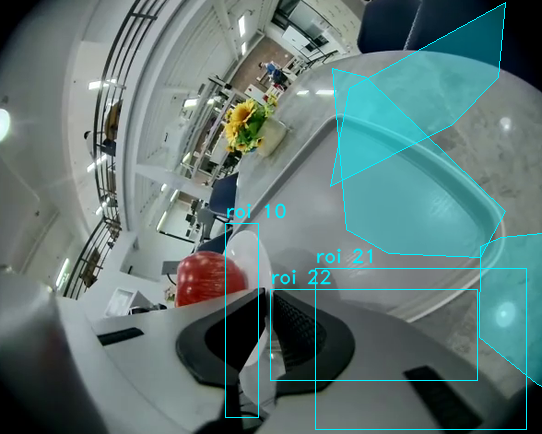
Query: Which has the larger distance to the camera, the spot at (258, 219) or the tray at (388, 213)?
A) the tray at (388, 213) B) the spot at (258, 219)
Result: B
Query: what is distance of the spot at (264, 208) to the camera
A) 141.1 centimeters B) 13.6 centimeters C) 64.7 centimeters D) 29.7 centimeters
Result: D
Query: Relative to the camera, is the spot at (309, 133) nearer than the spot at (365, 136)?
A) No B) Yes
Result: A
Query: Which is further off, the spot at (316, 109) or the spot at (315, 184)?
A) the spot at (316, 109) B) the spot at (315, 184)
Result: A
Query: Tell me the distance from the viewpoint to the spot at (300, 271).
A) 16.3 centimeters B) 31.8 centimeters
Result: A
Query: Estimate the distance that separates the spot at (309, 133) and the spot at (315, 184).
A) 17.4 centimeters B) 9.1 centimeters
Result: A
